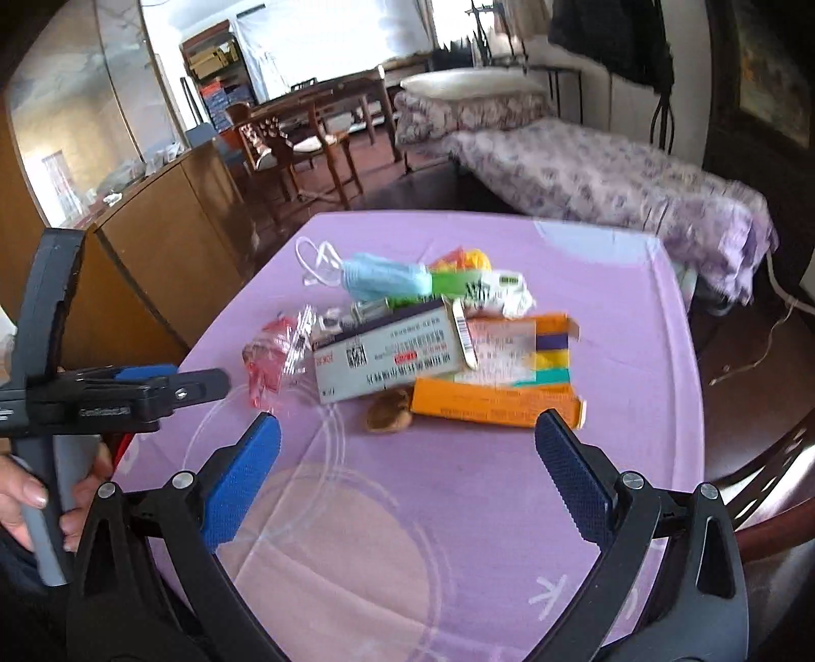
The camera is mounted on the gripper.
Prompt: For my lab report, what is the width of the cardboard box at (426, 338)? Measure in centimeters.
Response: ~4.4 centimeters

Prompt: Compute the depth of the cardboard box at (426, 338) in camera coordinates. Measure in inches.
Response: ~7.4 inches

